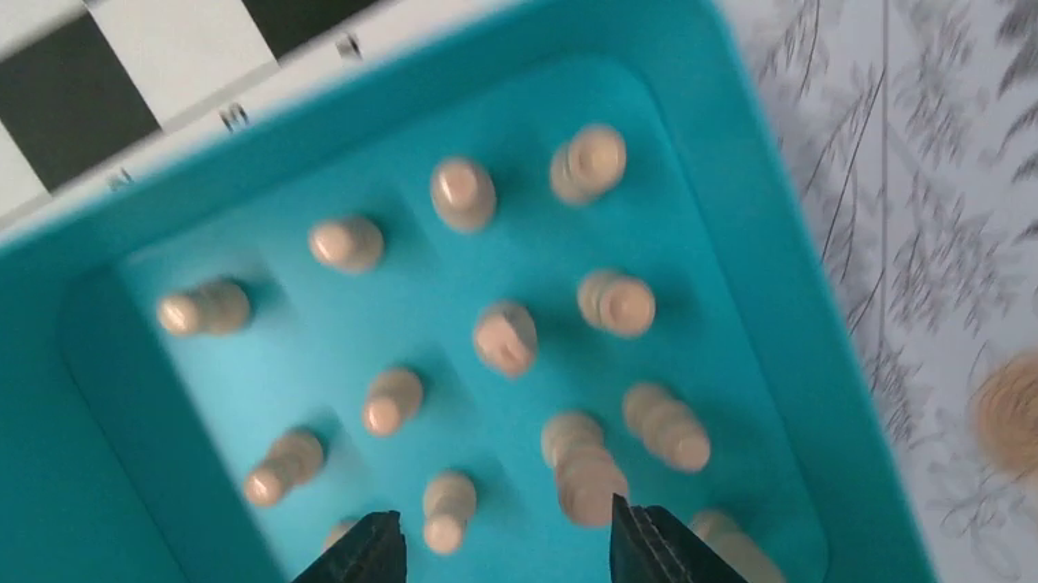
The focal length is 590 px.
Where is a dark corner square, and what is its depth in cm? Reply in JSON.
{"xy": [60, 95], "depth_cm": 15.9}
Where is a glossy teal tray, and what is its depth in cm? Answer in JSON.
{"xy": [106, 424], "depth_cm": 17.0}
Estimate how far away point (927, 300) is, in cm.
17.5
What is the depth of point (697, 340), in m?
0.172
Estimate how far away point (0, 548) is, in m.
0.126
